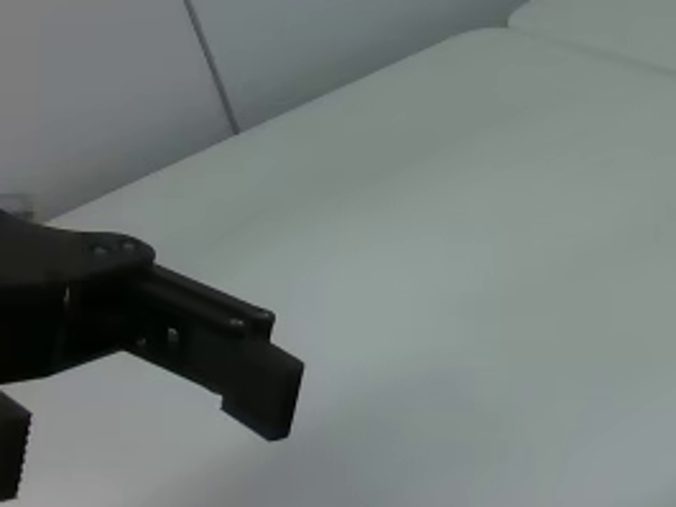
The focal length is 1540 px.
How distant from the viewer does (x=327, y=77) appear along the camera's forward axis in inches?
39.11

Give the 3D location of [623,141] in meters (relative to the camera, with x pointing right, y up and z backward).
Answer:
(0.139, 0.054, -0.742)

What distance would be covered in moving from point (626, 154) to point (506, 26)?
30.3 centimetres

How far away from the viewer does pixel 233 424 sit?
2.049 feet

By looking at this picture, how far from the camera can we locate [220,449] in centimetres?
61.3

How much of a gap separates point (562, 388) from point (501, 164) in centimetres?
22.9

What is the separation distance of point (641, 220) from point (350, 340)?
0.136 m

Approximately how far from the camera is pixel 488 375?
1.939 ft

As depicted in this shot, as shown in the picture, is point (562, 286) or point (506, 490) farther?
point (562, 286)

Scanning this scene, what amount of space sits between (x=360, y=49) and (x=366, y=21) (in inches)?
0.73

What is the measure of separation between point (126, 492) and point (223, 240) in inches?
8.90

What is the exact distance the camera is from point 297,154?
0.883 m

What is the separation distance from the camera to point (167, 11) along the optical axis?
0.945 metres

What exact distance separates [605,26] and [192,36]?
25.4 centimetres

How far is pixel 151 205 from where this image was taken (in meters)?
0.893

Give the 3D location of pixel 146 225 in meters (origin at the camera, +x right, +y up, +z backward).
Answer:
(-0.105, 0.016, -0.867)

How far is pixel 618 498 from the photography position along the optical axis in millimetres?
496

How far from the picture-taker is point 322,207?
0.803m

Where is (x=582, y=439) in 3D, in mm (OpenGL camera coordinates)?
(84, -64, -531)

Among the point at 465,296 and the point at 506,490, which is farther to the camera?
the point at 465,296
